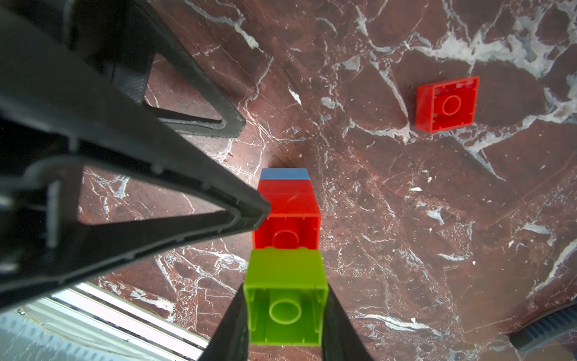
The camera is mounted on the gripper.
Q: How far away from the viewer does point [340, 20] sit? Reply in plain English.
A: Roughly 14.9 centimeters from the viewpoint.
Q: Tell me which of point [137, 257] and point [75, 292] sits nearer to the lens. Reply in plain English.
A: That would be point [137, 257].
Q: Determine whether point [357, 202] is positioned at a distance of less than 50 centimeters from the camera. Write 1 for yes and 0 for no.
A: 1
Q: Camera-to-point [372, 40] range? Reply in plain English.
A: About 15.4 centimeters.
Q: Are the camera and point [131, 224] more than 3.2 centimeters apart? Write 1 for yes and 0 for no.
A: 1
